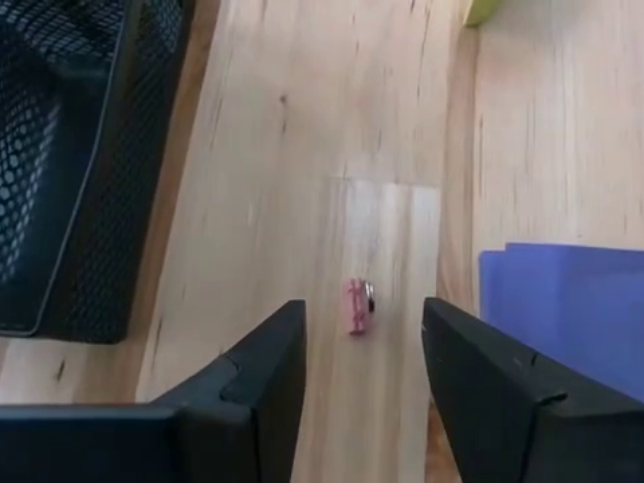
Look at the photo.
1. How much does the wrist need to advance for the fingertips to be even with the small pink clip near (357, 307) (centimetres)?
2.3 centimetres
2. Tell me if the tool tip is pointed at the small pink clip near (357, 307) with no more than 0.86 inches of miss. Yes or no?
yes
